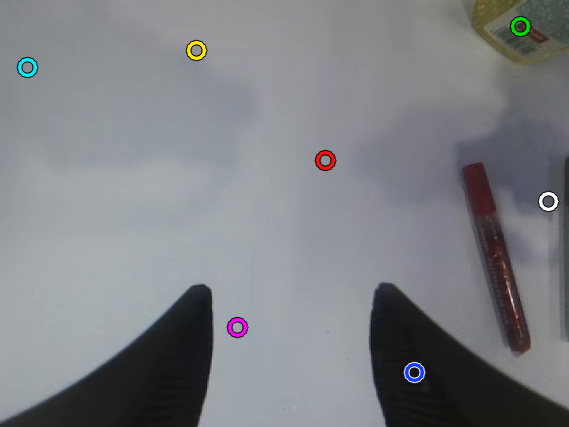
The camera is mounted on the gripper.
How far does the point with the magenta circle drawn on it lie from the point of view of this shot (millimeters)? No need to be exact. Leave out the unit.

277

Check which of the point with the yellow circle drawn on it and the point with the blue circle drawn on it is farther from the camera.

point with the yellow circle drawn on it

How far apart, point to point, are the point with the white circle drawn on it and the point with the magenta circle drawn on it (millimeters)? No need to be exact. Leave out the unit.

223

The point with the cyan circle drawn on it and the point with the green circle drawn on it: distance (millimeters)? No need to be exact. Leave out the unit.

289

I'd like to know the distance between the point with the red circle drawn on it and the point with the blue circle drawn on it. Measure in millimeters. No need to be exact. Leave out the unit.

202

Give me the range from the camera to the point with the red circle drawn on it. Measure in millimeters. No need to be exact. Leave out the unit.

280

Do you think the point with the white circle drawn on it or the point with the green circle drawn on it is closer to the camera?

point with the green circle drawn on it

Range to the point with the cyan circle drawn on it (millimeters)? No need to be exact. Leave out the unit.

259

